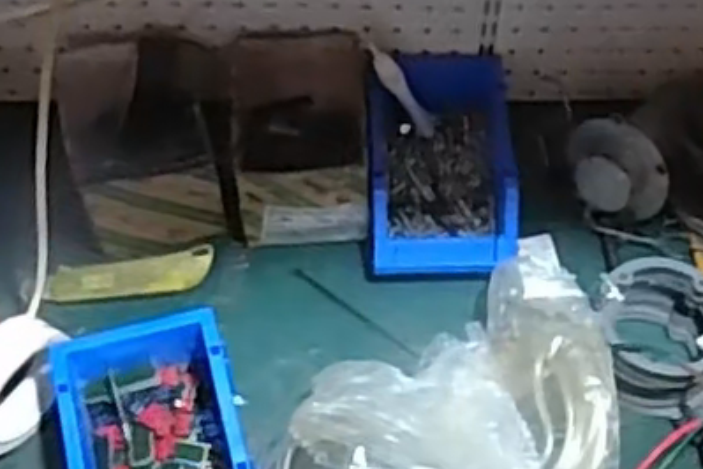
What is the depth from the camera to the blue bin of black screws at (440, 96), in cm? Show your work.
Edge pixels: (443, 53), (443, 276)
Real size across the view ≈ 18.1 cm
Size in the image = 276 - 53 = 223 px
Focal length ≈ 1080 px
Depth = focal length · real size / size in the image = 1080 · 18.1 / 223 = 87.7 cm
